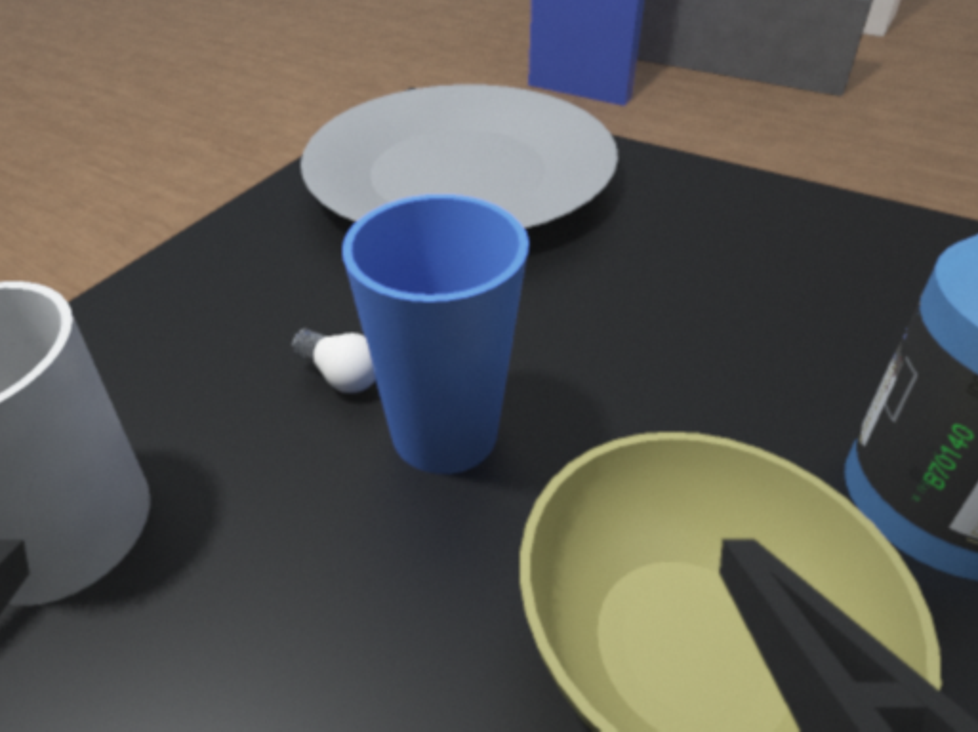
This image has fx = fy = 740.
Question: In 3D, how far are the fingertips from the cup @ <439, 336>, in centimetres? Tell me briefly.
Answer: approx 15.1 cm

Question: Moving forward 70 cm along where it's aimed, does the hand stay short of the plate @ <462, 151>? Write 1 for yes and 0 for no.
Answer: 0

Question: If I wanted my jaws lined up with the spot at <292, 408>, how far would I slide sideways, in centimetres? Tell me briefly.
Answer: It comes to 5.5 cm left.

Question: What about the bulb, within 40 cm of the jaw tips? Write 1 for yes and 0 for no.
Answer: 1

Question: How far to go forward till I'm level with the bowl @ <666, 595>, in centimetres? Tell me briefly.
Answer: The bowl @ <666, 595>: 13.4 cm.

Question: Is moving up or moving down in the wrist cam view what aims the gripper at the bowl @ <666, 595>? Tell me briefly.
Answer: Down, as the camera sees it.

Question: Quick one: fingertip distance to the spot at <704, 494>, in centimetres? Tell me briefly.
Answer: My estimate: 20.3 cm.

